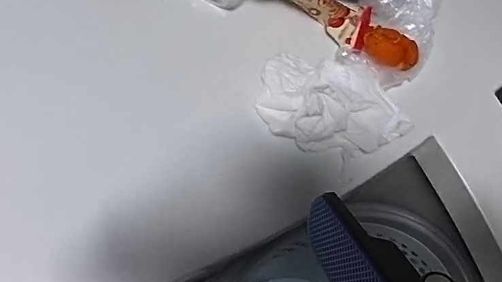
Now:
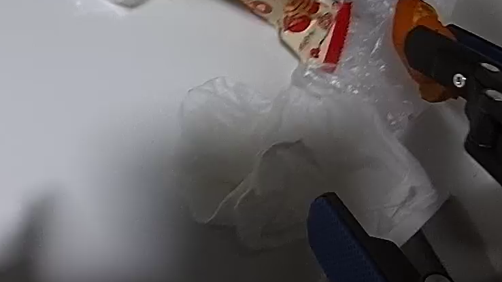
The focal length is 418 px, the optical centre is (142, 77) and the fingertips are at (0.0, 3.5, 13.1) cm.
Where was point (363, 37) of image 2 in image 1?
[379, 29]
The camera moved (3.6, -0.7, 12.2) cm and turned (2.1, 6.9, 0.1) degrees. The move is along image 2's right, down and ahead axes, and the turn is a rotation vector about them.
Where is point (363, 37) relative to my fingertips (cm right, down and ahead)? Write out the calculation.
In image 1: (379, 29)
Lens distortion: too large to triangulate
Depth ≈ 19.8 cm
Right of the camera ≈ 11.7 cm
Down from the camera ≈ -2.1 cm
Offset = (right, down, depth) - fingertips = (11.7, -2.1, 19.8) - (0.0, 3.5, 13.1) = (11.7, -5.6, 6.7) cm
Between the fingers? no
